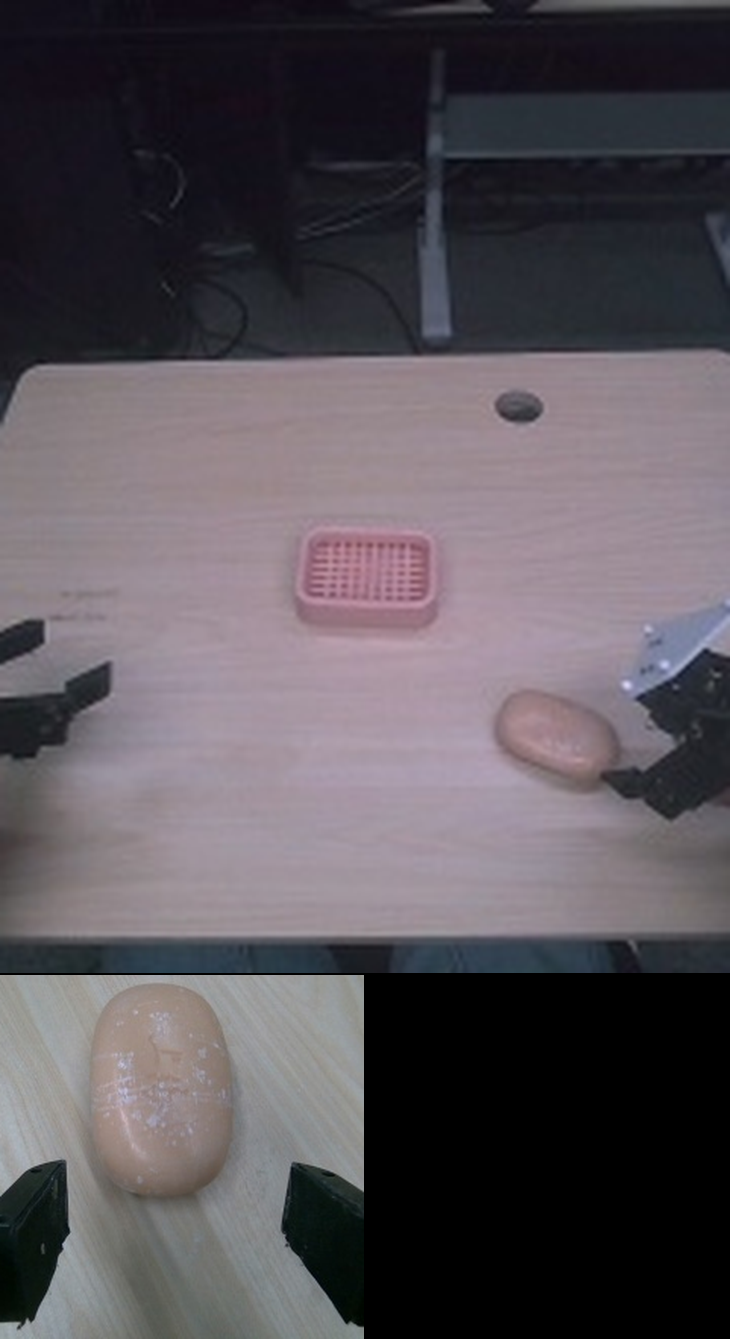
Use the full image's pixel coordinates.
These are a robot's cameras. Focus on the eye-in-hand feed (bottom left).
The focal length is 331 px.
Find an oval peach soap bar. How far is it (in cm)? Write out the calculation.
Position in the image: (161, 1089)
Opposite edges: (91, 1090), (231, 1090)
Size in the image = 231 − 91 = 140 px
Actual size ≈ 5.5 cm
Depth = focal length × actual size ÷ size in the image = 331 × 5.5 ÷ 140 = 13.0 cm
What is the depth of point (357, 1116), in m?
0.154
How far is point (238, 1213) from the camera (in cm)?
14.4
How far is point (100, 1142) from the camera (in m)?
0.128
